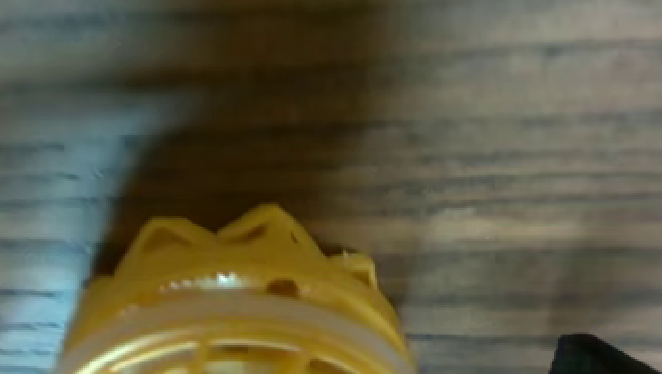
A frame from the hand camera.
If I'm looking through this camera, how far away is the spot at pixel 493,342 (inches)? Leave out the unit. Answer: 4.3
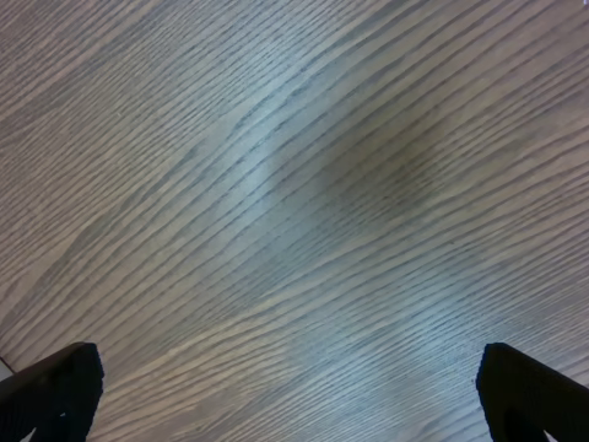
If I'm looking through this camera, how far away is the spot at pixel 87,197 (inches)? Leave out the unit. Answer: 11.6
